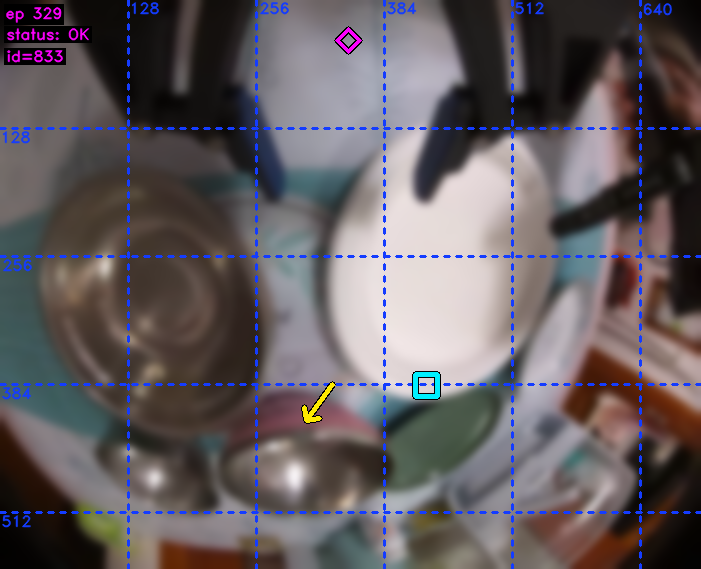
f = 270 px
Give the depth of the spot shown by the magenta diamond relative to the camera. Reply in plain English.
Somewhere near 5.1 inches.
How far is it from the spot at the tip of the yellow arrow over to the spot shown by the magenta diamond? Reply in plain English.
Best guess: 9.3 inches.
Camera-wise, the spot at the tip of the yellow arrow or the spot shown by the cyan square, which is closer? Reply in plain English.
The spot at the tip of the yellow arrow is in front.
